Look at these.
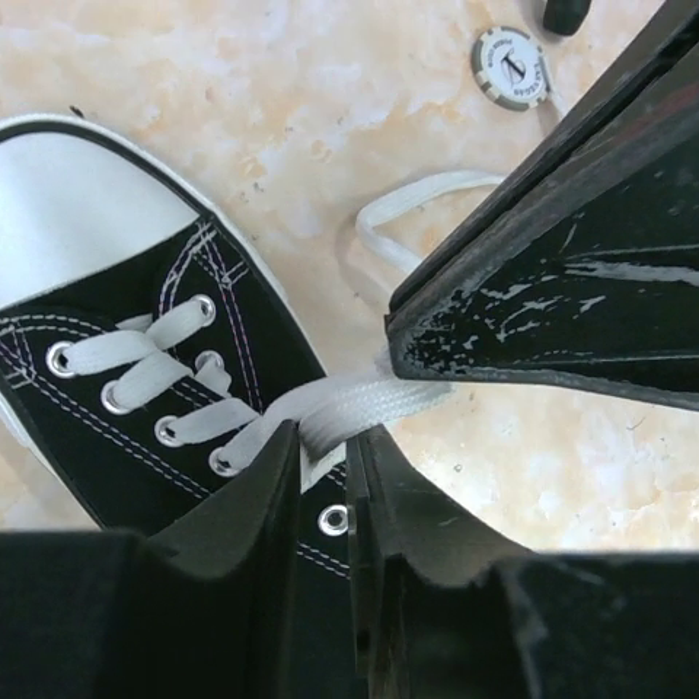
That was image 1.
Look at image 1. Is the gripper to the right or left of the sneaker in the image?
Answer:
Right
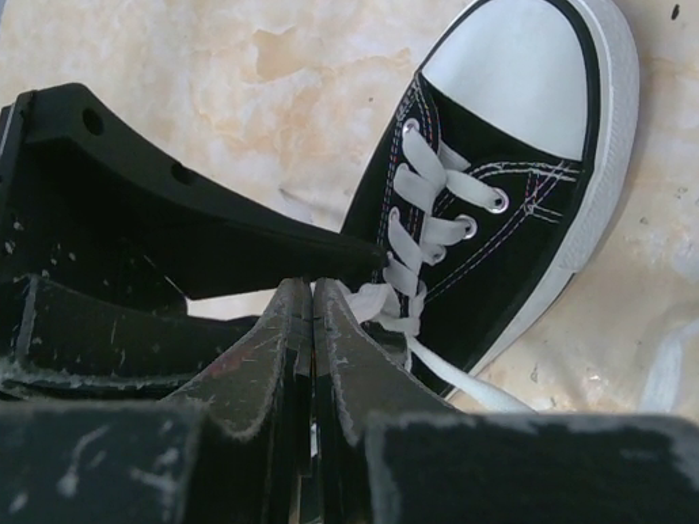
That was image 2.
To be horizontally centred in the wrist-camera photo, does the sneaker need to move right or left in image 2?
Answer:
Left
